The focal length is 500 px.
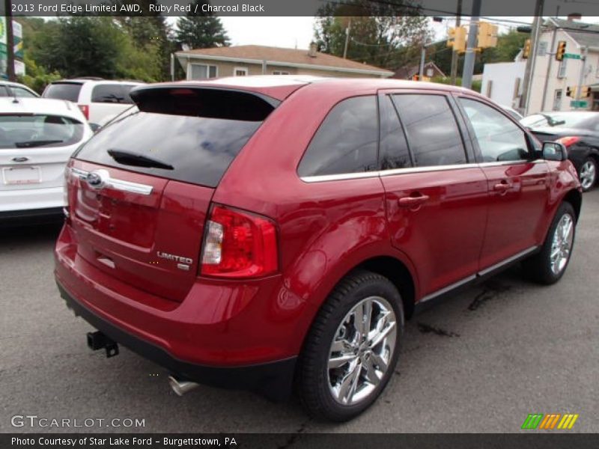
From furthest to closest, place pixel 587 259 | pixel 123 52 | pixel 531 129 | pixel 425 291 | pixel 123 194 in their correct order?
pixel 123 52 → pixel 531 129 → pixel 587 259 → pixel 425 291 → pixel 123 194

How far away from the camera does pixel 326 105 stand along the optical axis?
8.05 ft

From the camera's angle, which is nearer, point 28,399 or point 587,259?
point 28,399

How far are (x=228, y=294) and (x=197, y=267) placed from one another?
18cm

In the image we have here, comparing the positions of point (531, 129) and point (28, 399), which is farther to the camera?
point (531, 129)

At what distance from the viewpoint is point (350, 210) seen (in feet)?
7.71

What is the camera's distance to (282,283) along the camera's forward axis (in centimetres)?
211

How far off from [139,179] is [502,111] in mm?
2808

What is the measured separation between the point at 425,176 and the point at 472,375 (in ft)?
4.09

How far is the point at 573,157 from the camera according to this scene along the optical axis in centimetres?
900

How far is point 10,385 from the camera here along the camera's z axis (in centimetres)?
280

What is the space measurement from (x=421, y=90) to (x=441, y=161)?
0.46m

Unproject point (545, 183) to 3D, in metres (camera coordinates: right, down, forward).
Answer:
(1.96, -0.32, 4.00)

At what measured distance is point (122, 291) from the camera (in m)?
2.36

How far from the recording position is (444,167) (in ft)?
9.89

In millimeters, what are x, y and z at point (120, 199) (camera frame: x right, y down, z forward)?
(-835, -117, 2342)

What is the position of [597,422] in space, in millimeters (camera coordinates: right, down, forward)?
(1560, 1035, 2629)

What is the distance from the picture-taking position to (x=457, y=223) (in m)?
3.05

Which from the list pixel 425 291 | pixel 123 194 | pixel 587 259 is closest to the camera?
pixel 123 194

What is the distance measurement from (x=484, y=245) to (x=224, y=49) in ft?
99.7

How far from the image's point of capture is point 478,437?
8.20 feet

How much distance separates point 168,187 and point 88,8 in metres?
36.4

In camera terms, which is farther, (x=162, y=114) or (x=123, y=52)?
(x=123, y=52)
